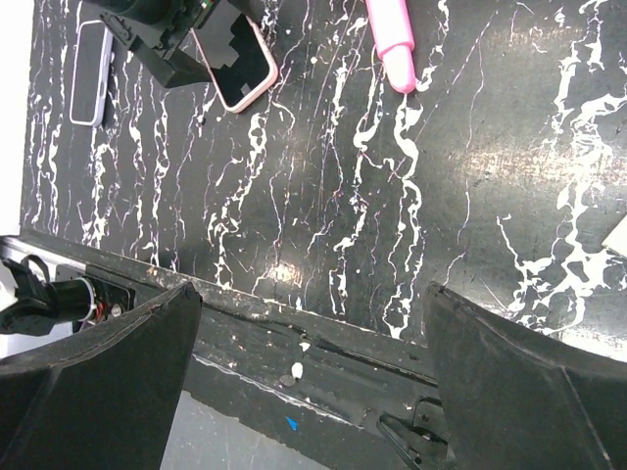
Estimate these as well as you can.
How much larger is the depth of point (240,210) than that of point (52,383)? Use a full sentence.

Depth-wise, point (240,210) exceeds point (52,383) by 37.5 centimetres.

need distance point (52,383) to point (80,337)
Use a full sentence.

Measured in 3D, the distance from point (52,383) to point (80,337) is 2.8 centimetres.

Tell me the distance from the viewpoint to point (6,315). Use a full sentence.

Along the camera's viewing axis, point (6,315) is 45.6 centimetres out.

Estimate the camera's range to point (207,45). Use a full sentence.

Point (207,45) lies at roughly 44.7 centimetres from the camera.

